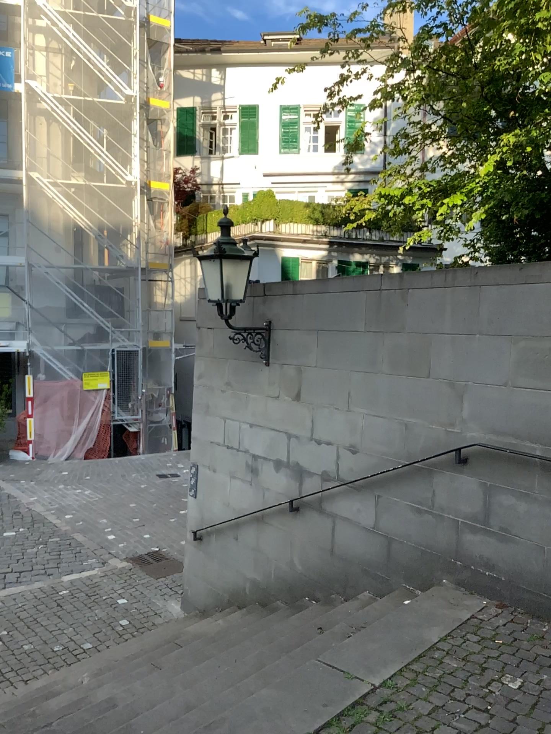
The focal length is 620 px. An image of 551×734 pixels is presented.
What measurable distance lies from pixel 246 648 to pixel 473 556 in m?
1.48

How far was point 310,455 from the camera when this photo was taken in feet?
16.4

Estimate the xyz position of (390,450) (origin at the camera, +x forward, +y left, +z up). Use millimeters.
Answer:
(4383, -826, -650)

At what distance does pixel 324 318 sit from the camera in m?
4.90

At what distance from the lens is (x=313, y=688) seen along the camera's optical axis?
286cm

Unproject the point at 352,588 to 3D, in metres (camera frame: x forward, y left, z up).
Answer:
(4.48, -0.57, -1.67)

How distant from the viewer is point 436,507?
4035 mm

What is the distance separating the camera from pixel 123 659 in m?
4.33

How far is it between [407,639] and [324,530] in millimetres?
1515

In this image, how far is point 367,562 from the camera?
4.45 meters

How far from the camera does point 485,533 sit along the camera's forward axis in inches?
147

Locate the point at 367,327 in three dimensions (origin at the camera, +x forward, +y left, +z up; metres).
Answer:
(4.58, -0.69, 0.24)

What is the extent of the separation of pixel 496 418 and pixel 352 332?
4.42 ft

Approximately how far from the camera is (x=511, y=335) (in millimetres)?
3637

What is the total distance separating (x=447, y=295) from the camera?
4016mm

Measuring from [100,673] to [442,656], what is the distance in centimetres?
252
